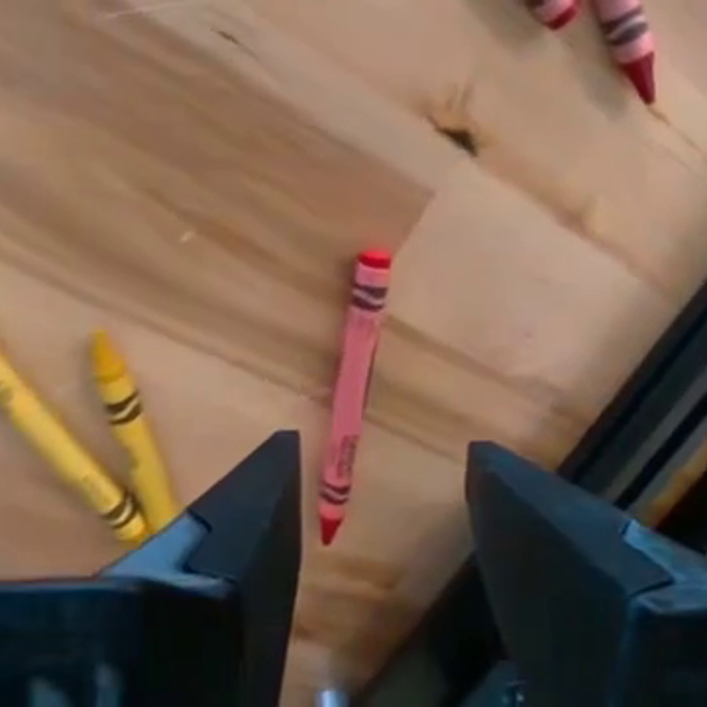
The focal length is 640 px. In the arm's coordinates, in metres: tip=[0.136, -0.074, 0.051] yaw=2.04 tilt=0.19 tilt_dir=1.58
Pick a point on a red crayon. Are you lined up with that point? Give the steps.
Red crayon: at (352, 389)
Spot straight below the gripper: (342, 323)
Error right in the image ≈ 0.003 m
Error up in the image ≈ -0.019 m
Image right, in the arm's axes = (cos(yaw), sin(yaw)) = (cos(2.04), sin(2.04)) = (-0.452, 0.892)
Image up, in the arm's axes = (-sin(yaw), cos(yaw)) = (-0.892, -0.452)
Move = error right × image right + error up × image up = 0.003 × (-0.452, 0.892) + (-0.019) × (-0.892, -0.452) = (0.016, 0.011) m
Target = tip + move = (0.136, -0.074) + (0.016, 0.011) = (0.152, -0.063) m
Distance to move = √(0.016² + 0.011²) = 0.019 m
Lined up (within 0.02 m)? 0.019 < 0.02, so yes
